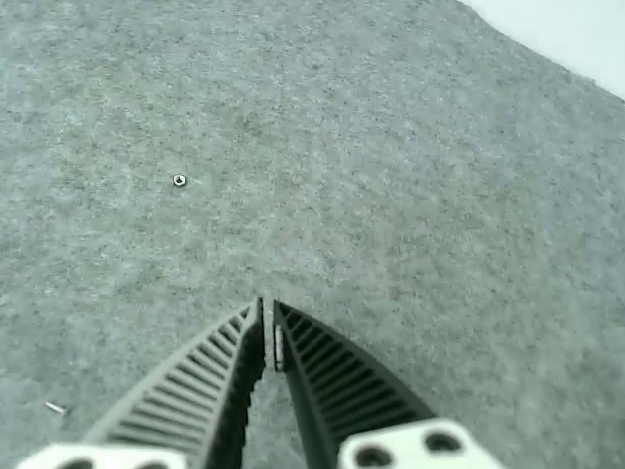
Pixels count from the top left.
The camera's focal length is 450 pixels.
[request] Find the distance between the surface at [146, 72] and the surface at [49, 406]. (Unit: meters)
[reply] Estimated: 0.167 m.
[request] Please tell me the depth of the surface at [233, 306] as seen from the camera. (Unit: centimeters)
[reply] About 19.4 cm.
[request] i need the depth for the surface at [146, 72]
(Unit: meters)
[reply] It's roughly 0.239 m from the lens.
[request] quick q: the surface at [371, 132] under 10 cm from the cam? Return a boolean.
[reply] false
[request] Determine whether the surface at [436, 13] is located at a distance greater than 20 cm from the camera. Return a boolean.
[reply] true
